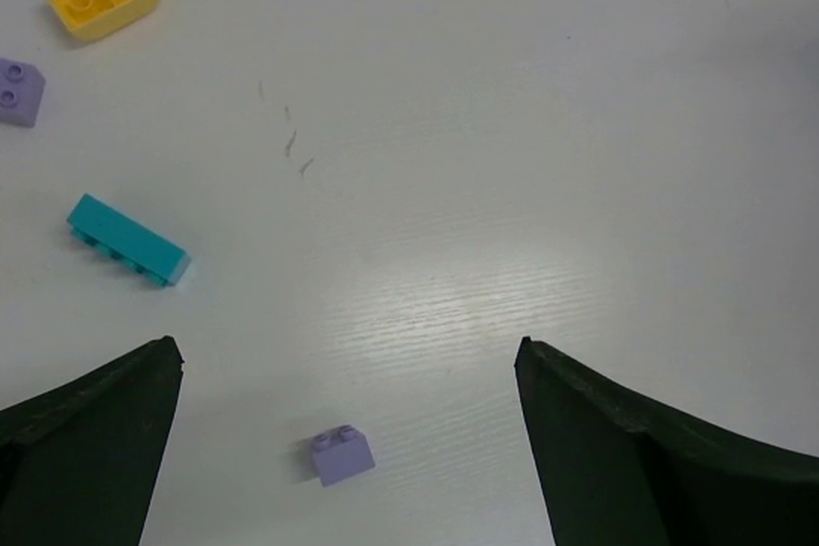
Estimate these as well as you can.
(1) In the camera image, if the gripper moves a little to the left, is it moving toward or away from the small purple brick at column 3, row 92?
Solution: toward
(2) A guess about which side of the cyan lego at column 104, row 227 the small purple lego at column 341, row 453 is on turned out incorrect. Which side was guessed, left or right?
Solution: left
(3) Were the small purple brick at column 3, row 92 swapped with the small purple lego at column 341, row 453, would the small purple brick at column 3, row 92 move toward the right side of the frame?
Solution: yes
